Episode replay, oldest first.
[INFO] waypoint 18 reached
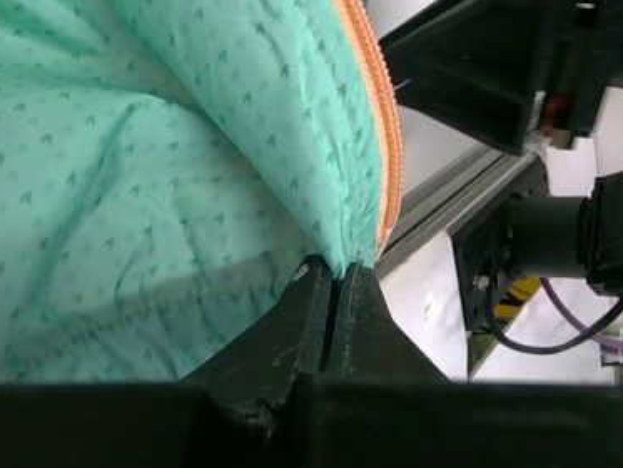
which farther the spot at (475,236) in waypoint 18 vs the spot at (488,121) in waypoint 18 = the spot at (475,236) in waypoint 18
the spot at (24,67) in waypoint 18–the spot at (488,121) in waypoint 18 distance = 6.9 in
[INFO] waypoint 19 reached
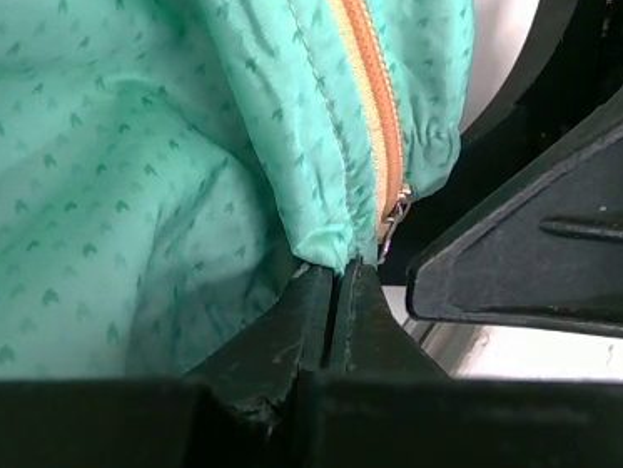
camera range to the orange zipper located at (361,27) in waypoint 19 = 5.4 in
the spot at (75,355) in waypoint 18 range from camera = 6.2 in
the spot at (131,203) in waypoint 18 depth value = 6.1 in
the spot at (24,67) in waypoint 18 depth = 6.2 in
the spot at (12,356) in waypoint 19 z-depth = 4.3 in
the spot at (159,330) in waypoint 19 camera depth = 5.4 in
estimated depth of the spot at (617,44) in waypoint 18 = 8.5 in
